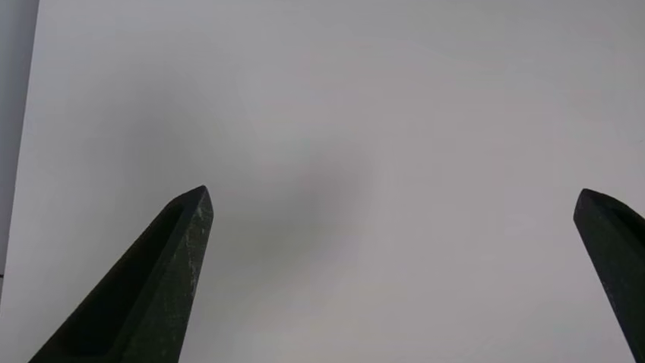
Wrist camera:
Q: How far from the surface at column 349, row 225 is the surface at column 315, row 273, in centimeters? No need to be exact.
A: roughly 4 centimeters
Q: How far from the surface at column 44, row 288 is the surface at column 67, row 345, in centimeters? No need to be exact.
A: roughly 29 centimeters
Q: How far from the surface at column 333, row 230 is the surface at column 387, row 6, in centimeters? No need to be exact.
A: roughly 15 centimeters
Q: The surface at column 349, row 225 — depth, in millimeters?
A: roughly 301 millimeters
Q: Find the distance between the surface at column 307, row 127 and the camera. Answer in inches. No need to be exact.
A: roughly 13 inches
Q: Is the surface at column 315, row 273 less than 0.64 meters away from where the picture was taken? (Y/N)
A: Y
